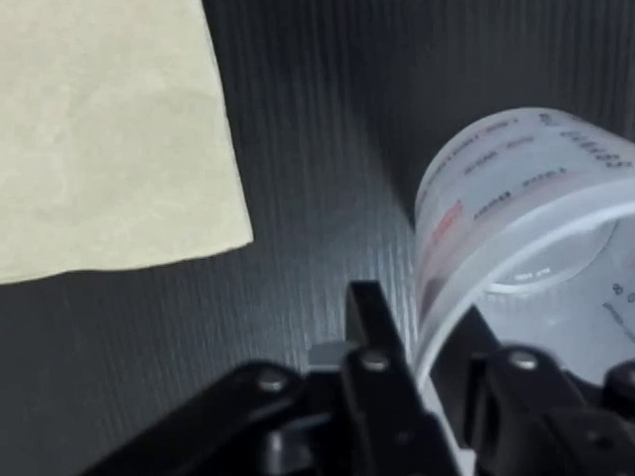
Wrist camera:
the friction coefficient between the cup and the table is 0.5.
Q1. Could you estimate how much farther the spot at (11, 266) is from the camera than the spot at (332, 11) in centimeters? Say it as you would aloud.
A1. Three centimetres.

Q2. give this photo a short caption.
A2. gripper at a plastic cup beside a napkin

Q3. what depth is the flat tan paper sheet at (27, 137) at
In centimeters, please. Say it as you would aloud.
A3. Twenty-three centimetres.

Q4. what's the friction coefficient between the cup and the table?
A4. the friction coefficient between them is 0.5.

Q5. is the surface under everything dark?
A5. yes, it's dark

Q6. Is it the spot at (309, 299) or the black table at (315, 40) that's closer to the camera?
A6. The black table at (315, 40).

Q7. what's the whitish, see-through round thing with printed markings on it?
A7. it's a plastic cup, tipped so you can see inside.

